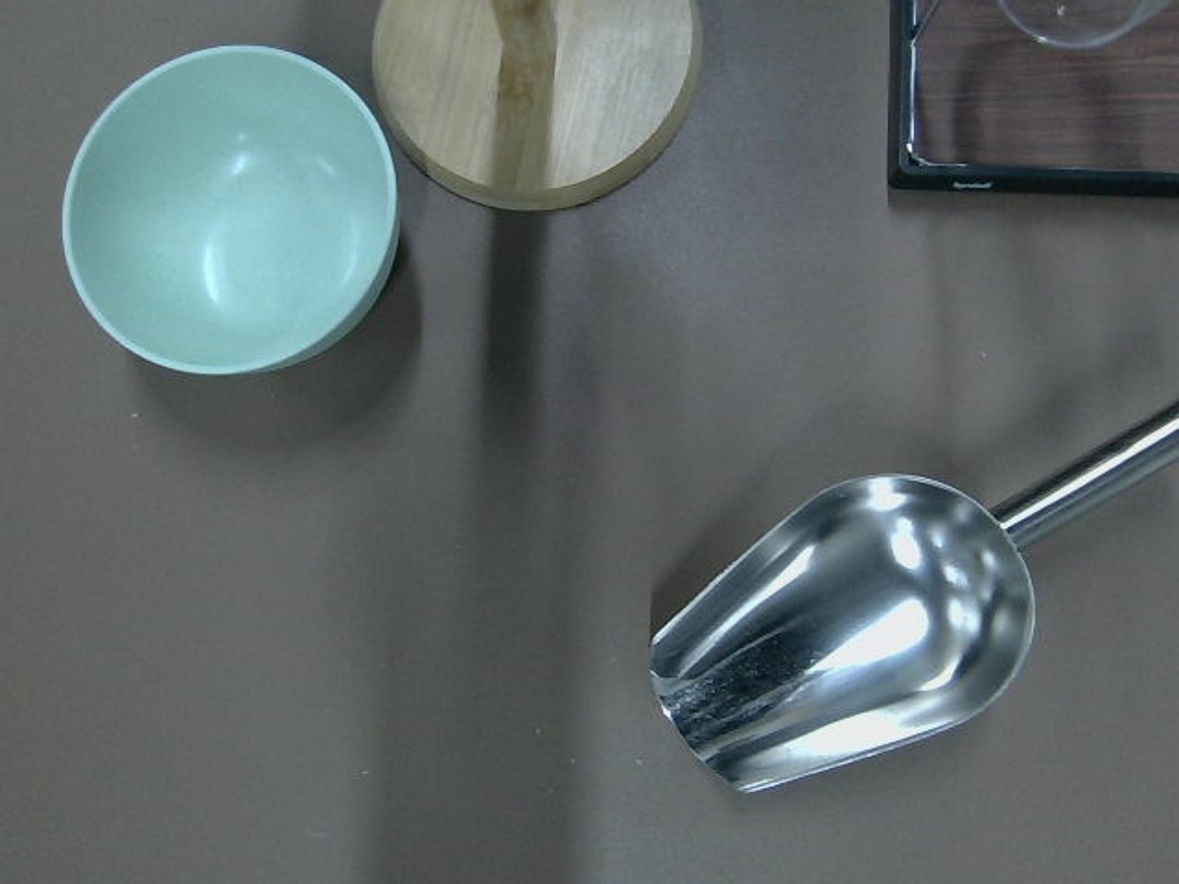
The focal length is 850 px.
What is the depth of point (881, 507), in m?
0.331
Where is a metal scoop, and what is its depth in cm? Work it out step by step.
Pixel: (848, 628)
Opposite edges: (890, 475), (975, 714)
Size in the image = sqrt((975 - 890)**2 + (714 - 475)**2) = 254 px
Physical size ~ 9.4 cm
Distance = focal length * physical size / size in the image = 850 * 9.4 / 254 = 31.5 cm
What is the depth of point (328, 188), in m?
0.380
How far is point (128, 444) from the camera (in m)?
0.381
